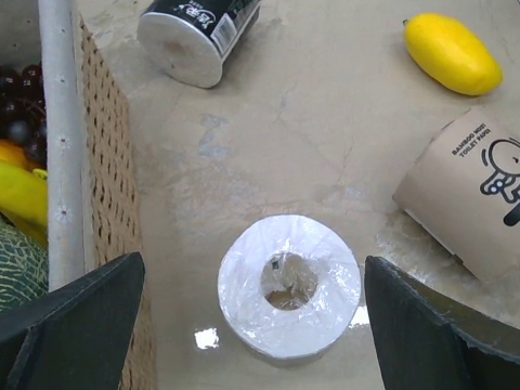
To pick up the yellow fruit, how wide is it across (inches)? Just the number.
2.4

The yellow fruit — how long is it (inches)? Just the number.
4.7

depth check: the black roll at (199,15) vs the tan roll at (491,194), which is farther
black roll

